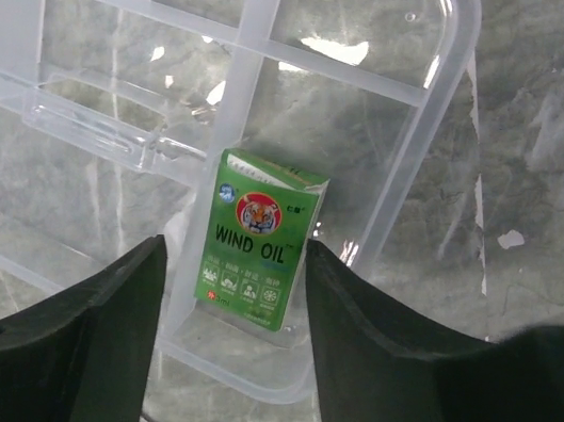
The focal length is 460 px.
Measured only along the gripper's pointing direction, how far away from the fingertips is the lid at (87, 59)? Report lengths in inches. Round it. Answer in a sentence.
To be level with the lid at (87, 59), the gripper must still advance 3 in.

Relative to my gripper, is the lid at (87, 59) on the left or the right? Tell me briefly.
The lid at (87, 59) lies to the gripper's left.

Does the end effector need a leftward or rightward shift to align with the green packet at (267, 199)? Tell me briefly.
The green packet is positioned to the gripper's right.

